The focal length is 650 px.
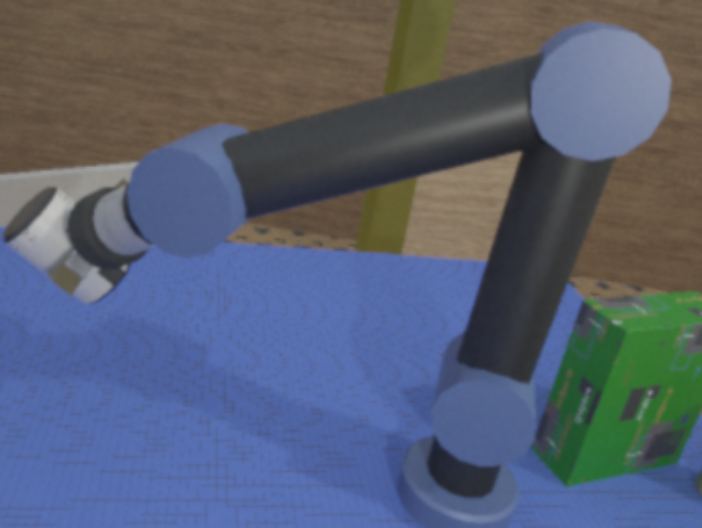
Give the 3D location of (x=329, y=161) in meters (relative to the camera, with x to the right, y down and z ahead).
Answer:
(-0.016, -0.078, 0.483)

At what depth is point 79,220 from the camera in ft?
1.895

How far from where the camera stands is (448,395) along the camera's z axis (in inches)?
22.14

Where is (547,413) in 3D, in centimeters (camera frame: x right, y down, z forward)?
(21.5, 16.4, 72.8)

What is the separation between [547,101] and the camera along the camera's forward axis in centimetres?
45.3

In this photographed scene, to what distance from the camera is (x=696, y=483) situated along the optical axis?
74.0 cm

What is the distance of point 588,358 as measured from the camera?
0.670m

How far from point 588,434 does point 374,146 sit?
0.397 m

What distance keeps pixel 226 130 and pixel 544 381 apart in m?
0.576

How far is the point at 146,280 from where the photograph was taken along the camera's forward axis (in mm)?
955

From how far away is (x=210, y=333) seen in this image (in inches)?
33.70

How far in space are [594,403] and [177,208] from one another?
45.4 cm

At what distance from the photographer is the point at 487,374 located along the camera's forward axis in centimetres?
55.7

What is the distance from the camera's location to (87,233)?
1.882 feet

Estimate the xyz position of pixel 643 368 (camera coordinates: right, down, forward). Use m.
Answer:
(0.291, 0.103, 0.663)

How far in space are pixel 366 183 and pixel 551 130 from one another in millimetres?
138
